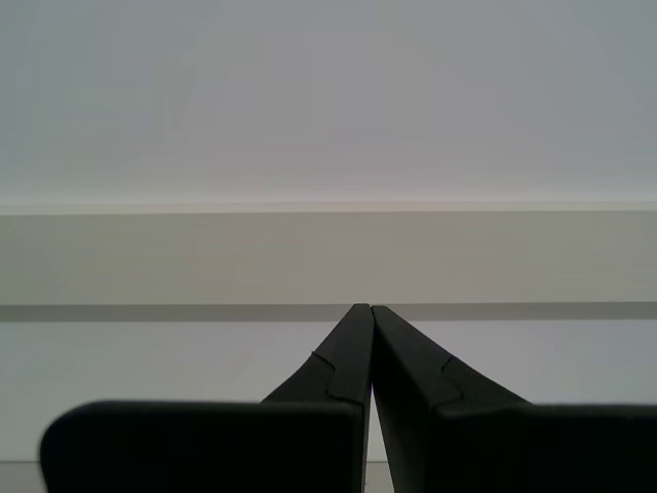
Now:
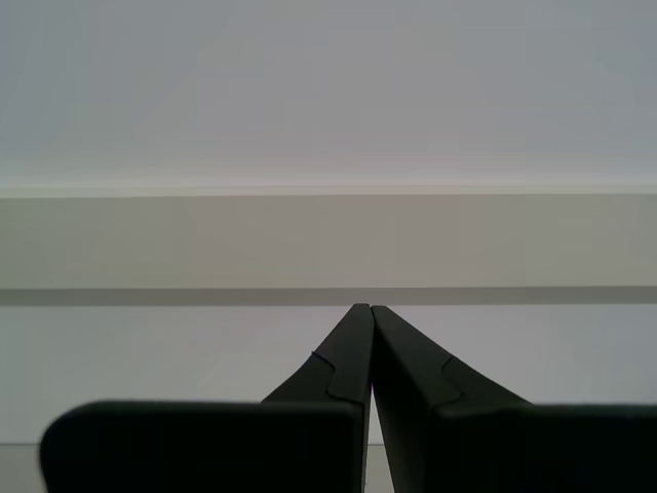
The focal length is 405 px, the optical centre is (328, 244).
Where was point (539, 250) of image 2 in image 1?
[542, 265]
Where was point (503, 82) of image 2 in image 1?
[505, 97]
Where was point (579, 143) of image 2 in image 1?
[582, 158]
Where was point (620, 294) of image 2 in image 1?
[624, 309]
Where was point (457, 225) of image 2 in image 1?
[459, 241]
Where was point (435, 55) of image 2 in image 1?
[437, 70]
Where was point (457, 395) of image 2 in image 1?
on the gripper
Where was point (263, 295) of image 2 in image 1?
[263, 311]
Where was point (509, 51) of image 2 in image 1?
[511, 66]
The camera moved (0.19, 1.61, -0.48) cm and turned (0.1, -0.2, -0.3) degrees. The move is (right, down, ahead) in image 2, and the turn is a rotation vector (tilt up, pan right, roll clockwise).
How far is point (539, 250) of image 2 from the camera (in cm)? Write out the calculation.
In image 1: (542, 265)
Lens distortion: small
Corrected for the turn = (542, 265) rotated by (-0.1, 0.2, 0.3) degrees = (544, 267)
Shift in y = 267 − 250 = 17 px
Pixels from centre = 267 − 244 = 23 px
Depth = (focal length × move down − pixels from centre × move ahead) / shift = (405 × 1.61 − 23 × (-0.48)) / 17 = (652.05 − (-11.04)) / 17 = 663.09 / 17 = 39.0 cm
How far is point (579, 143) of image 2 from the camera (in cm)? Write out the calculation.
In image 1: (582, 158)
Lens distortion: small
Corrected for the turn = (582, 158) rotated by (-0.1, 0.2, 0.3) degrees = (584, 160)
Shift in y = 160 − 143 = 17 px
Pixels from centre = 160 − 244 = -84 px
Depth = (focal length × move down − pixels from centre × move ahead) / shift = (405 × 1.61 − (-84) × (-0.48)) / 17 = (652.05 − 40.32) / 17 = 611.73 / 17 = 36.0 cm
